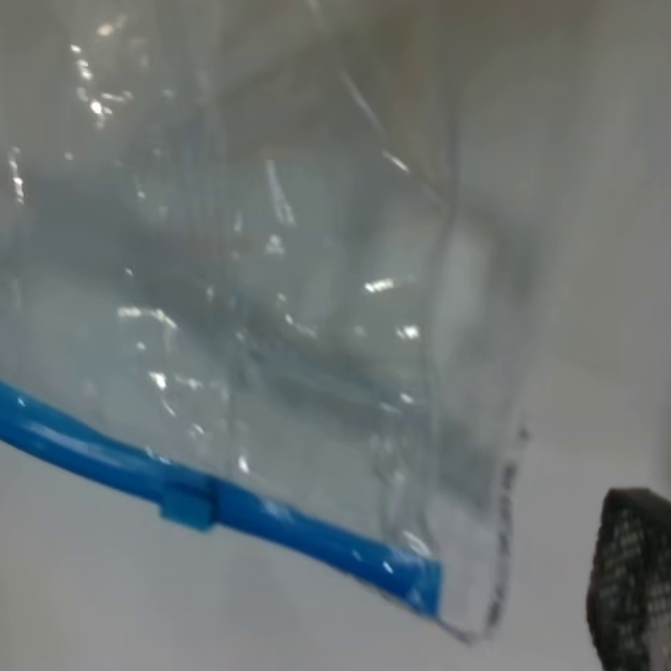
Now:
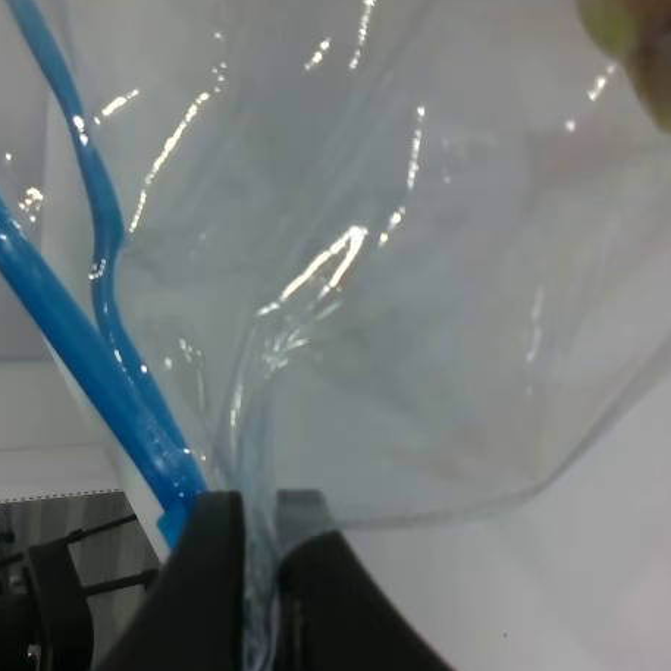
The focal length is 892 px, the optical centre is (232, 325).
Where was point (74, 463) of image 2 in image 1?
out of view
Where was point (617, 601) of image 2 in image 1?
on the gripper
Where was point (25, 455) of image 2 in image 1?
out of view
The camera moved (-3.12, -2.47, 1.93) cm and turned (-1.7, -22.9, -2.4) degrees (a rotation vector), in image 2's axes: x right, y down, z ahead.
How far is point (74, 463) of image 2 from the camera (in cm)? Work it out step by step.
Match in image 1: out of view, so can't triangulate
Depth by eye ≈ 113.8 cm
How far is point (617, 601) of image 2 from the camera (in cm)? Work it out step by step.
Match in image 1: it moves with the camera, so can't triangulate
Depth by eye ≈ 9.2 cm
